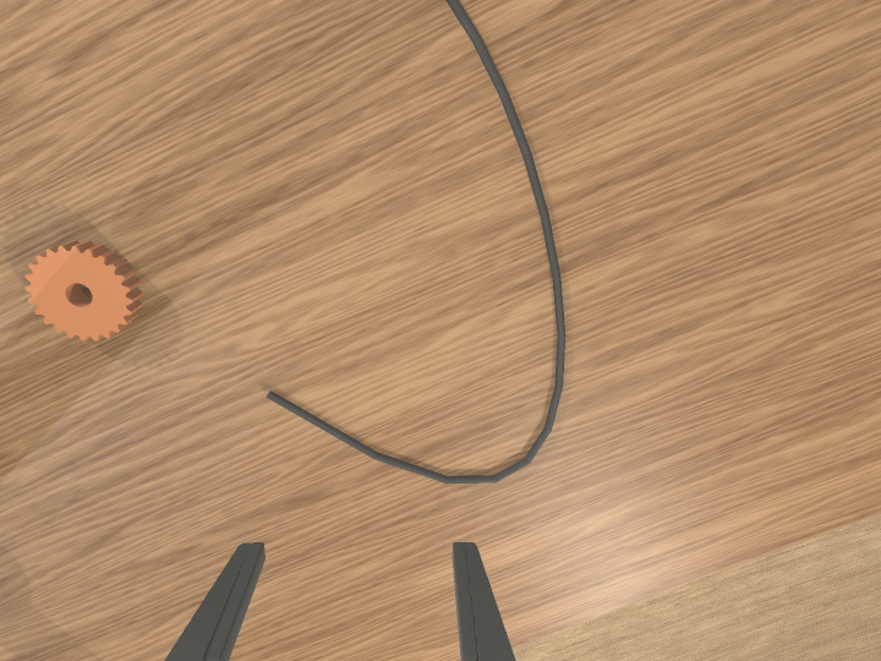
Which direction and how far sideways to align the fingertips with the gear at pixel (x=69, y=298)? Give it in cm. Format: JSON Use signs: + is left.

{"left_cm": 16.6}

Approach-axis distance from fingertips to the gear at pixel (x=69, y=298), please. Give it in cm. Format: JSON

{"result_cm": 18.3}

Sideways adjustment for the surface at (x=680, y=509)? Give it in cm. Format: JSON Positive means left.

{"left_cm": -19.0}

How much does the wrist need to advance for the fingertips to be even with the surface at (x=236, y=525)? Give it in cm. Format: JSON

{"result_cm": 20.4}

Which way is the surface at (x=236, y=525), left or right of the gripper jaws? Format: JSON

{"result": "left"}

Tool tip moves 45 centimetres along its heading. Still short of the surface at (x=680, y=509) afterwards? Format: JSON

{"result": false}

